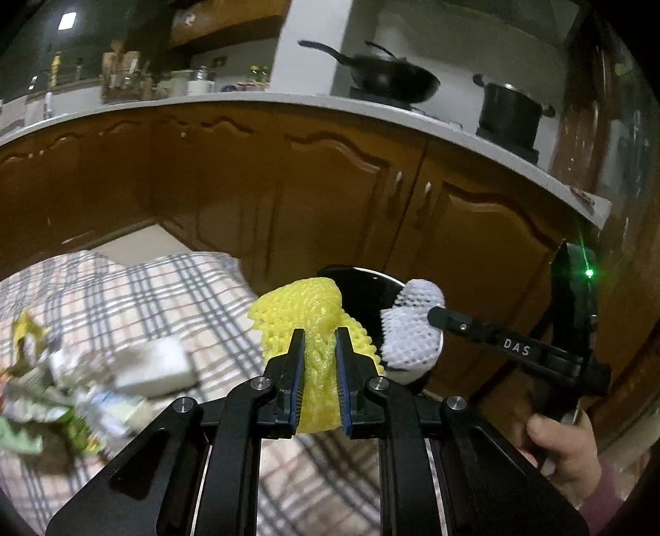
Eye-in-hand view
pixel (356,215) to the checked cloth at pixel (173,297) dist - 48 centimeters.
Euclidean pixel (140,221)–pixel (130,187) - 24 centimeters.
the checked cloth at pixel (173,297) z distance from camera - 30 centimeters.
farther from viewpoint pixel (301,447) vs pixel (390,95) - Pixel (390,95).
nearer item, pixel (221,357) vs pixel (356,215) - Pixel (221,357).
